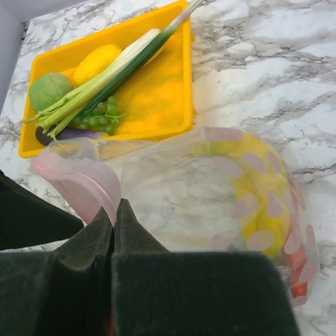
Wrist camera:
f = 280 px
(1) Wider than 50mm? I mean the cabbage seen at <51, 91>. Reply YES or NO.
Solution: YES
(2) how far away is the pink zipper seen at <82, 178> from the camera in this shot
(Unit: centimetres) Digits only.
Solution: 14.0
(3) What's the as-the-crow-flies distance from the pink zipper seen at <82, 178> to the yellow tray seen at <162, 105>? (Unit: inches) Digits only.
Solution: 15.5
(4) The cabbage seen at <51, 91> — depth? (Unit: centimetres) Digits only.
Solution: 54.8
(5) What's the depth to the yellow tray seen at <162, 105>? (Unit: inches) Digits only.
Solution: 19.9
